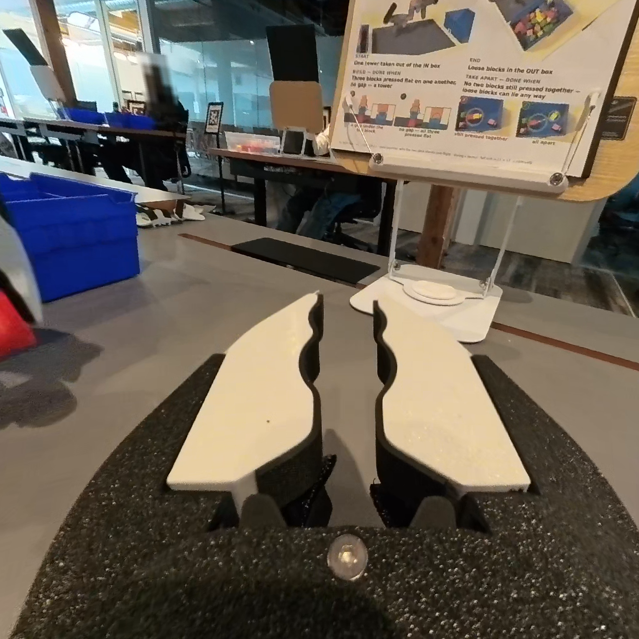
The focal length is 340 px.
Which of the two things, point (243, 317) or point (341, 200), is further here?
point (341, 200)

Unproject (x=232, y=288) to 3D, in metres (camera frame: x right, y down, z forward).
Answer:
(-0.110, -0.039, 0.448)

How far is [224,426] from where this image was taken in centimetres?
7.5

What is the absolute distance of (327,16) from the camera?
12.201 feet

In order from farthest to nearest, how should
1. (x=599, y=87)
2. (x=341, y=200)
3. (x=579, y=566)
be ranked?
(x=341, y=200)
(x=599, y=87)
(x=579, y=566)

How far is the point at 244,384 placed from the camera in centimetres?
8.5

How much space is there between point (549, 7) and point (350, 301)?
1.183 feet

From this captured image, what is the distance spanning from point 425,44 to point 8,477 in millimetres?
517

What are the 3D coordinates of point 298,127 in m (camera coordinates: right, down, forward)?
(-0.111, -1.094, 1.966)

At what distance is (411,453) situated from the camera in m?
0.065

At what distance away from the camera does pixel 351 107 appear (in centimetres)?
40.6

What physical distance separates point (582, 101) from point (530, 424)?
0.415 meters

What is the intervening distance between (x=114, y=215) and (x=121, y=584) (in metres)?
0.441

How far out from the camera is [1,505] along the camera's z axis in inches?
7.26

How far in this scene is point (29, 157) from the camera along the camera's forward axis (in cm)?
400.0

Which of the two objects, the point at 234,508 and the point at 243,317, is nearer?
the point at 234,508

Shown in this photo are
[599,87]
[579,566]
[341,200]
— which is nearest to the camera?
[579,566]

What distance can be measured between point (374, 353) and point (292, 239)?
1.371 ft

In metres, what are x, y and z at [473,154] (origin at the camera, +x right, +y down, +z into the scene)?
(0.172, -0.183, 0.363)

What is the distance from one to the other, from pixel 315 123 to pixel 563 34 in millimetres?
1806

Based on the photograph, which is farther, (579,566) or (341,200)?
(341,200)

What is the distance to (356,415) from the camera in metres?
0.250

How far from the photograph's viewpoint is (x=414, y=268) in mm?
555
